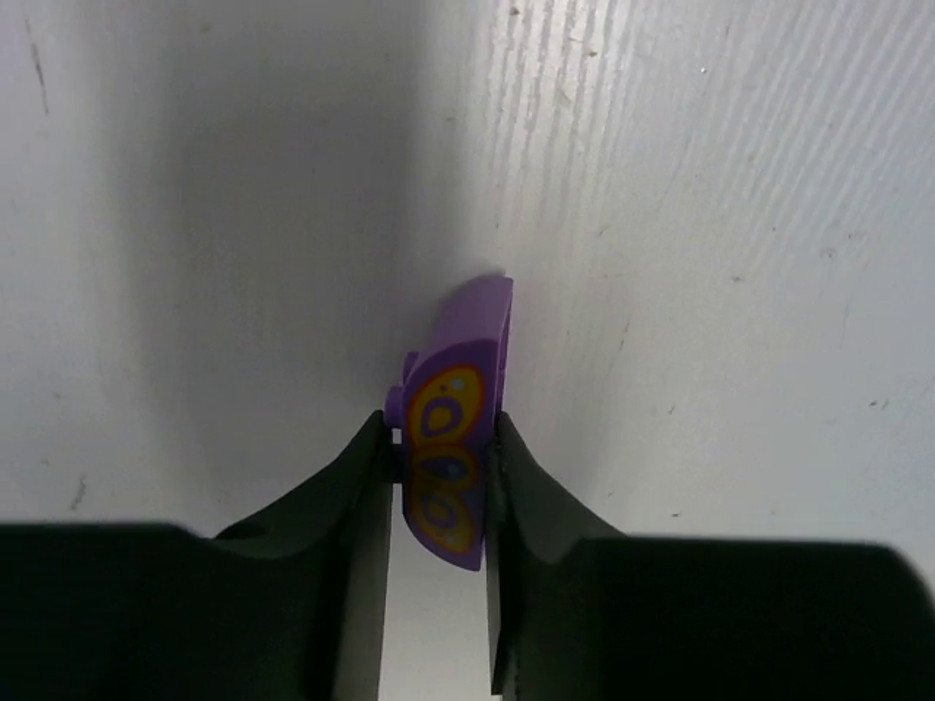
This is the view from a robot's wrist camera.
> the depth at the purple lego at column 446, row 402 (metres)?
0.119 metres
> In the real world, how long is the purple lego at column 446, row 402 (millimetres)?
60 millimetres
